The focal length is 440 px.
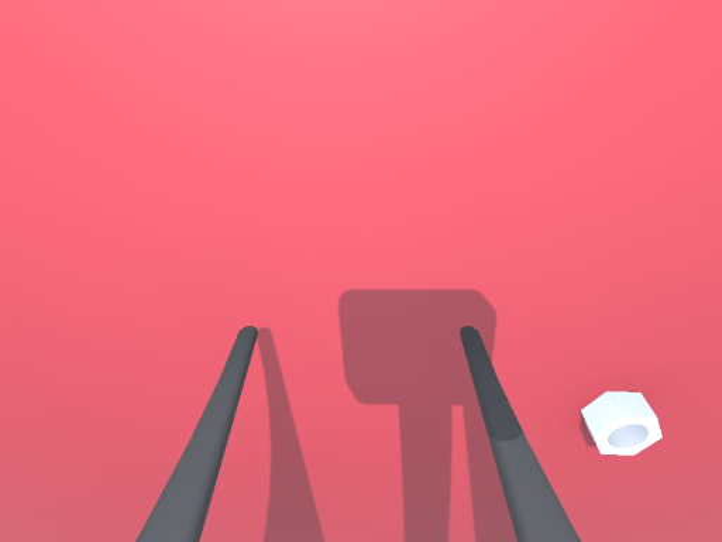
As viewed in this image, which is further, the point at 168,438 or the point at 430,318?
the point at 168,438

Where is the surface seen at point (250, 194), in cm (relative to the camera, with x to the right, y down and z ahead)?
(-2.7, -1.9, 10.7)

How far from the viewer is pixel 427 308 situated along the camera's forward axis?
0.414 feet

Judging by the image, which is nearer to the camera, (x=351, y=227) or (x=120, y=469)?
(x=351, y=227)

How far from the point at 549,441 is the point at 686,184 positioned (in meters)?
0.099

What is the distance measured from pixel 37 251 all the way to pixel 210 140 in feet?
0.196

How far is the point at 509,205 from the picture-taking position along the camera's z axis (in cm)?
10.8

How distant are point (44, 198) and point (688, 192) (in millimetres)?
157

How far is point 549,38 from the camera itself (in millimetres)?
88

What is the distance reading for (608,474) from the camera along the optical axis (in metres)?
0.170

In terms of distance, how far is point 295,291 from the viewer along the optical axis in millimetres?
123

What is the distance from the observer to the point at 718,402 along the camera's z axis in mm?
147

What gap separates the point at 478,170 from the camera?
0.339 ft

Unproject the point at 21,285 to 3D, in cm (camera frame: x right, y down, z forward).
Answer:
(-9.5, 0.4, 12.3)

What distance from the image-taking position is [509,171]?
0.104 m

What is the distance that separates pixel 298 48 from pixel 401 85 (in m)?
0.022

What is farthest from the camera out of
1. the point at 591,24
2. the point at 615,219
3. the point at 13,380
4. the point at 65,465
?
the point at 65,465

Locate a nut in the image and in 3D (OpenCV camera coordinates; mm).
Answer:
[618,414], at (80, 44, 137)
